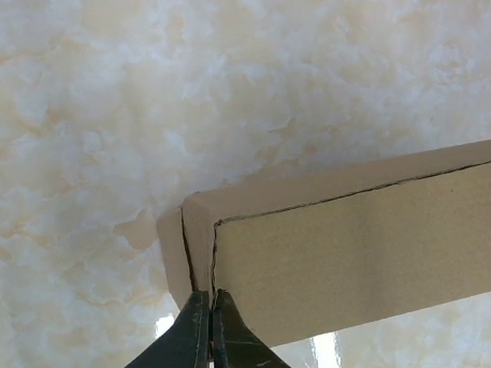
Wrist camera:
Please say distance from gripper finger tip until the cardboard seen at (x=331, y=250). Answer in centimetres. Number only. 5.4
